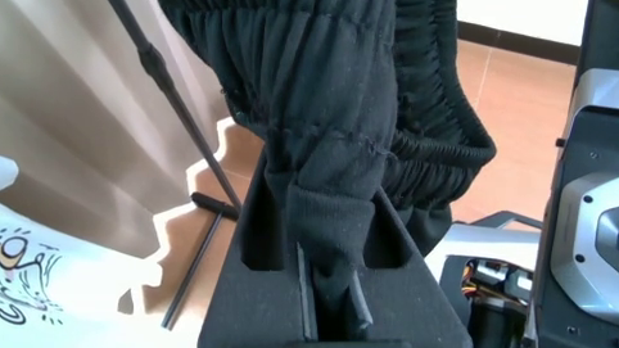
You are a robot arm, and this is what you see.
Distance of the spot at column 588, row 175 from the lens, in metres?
0.454 metres.
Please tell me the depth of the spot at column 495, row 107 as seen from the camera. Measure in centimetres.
148.9 centimetres.
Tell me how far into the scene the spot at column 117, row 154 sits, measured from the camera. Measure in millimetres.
980 millimetres.
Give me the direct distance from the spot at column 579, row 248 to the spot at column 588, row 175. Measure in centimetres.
8.8 centimetres.
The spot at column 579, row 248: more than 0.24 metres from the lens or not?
Yes.
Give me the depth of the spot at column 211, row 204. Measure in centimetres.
135.3 centimetres.
